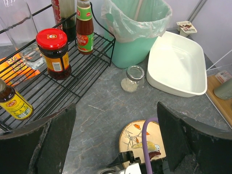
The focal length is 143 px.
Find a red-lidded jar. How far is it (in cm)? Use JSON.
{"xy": [54, 52], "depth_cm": 32.1}
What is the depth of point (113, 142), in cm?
49.6
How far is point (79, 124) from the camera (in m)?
0.505
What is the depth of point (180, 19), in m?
0.917
